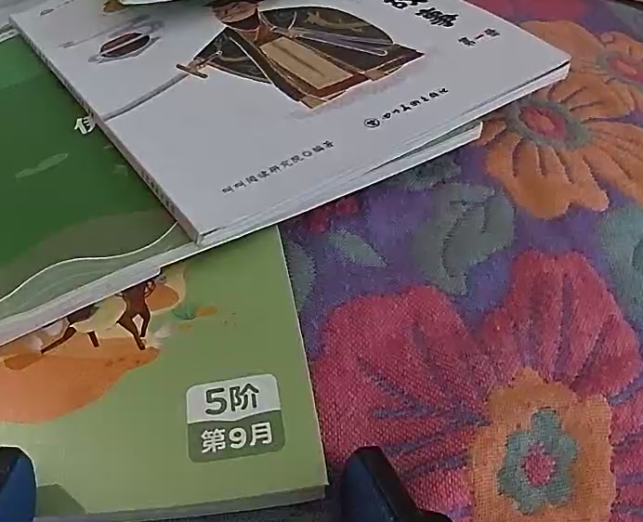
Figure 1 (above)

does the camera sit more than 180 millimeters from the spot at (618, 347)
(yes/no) No
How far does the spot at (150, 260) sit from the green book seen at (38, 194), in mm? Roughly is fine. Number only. 56
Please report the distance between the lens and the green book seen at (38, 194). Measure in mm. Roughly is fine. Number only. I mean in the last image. 174
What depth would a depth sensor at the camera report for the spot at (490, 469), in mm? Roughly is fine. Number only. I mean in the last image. 120
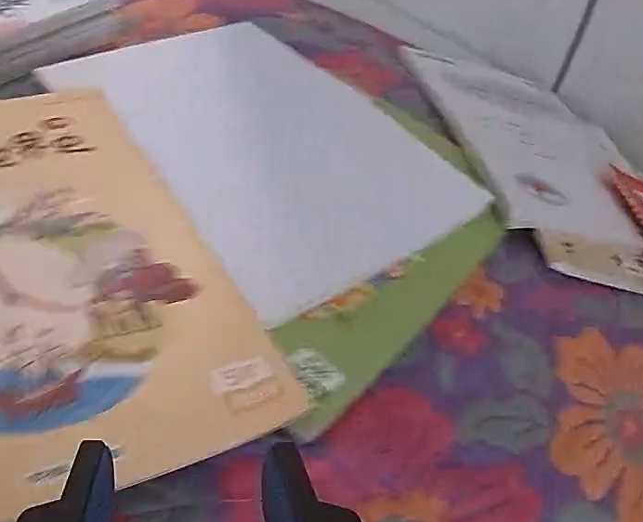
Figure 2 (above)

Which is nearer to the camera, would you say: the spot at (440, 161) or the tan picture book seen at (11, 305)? tan picture book seen at (11, 305)
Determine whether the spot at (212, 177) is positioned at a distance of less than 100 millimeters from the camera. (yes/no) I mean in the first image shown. No
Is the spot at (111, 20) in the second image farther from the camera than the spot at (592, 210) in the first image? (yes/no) Yes
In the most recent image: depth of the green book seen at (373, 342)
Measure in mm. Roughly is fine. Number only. 226
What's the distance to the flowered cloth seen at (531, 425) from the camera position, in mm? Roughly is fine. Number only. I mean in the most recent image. 222
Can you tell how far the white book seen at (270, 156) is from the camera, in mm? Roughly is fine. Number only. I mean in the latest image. 286
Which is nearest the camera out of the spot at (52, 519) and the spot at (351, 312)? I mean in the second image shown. spot at (52, 519)
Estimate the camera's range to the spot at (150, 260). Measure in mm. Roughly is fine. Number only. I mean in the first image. 152
